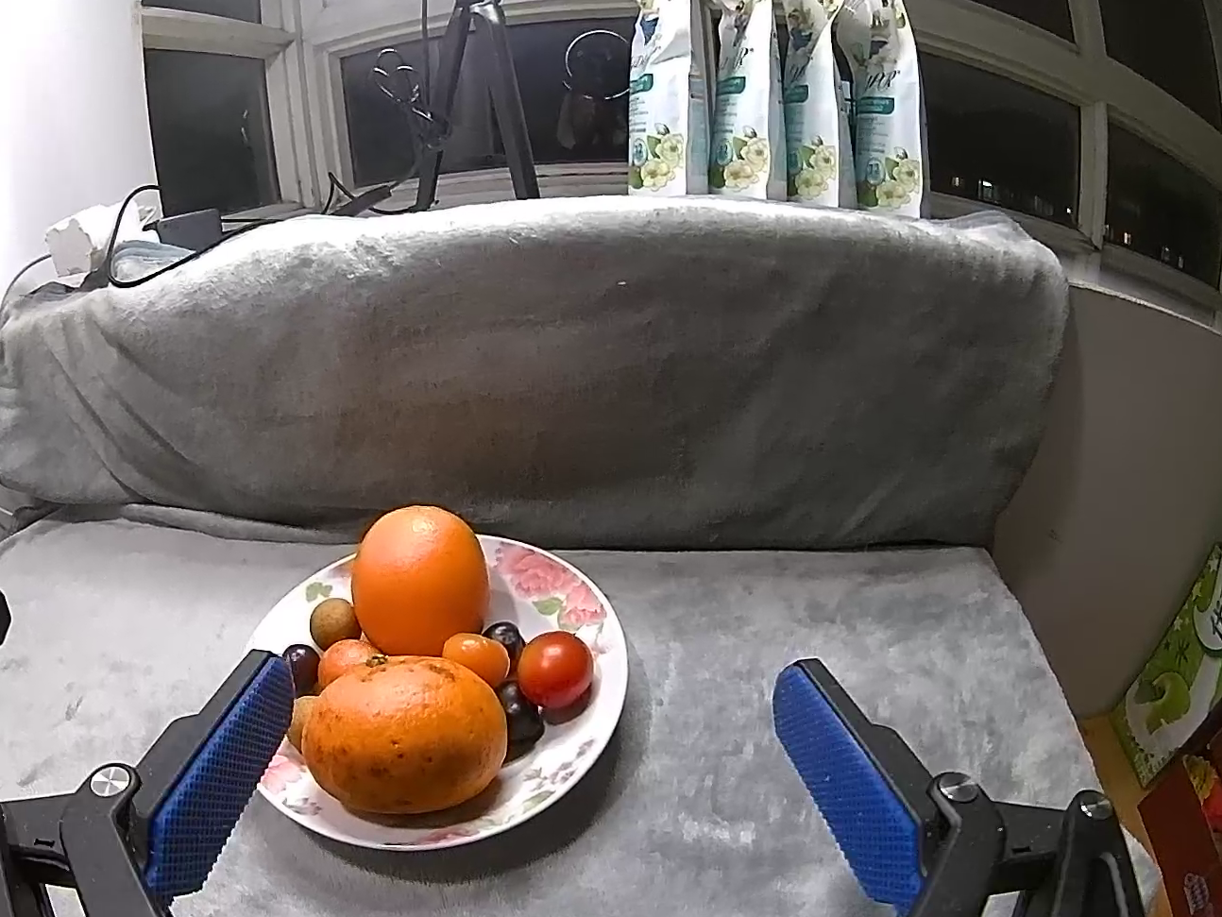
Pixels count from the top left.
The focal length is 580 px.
the grey blanket seen at (606, 368) distance from lens - 28.6 cm
range to the tall orange seen at (417, 568) - 24.5 cm
distance camera to the flowered plate - 28.8 cm
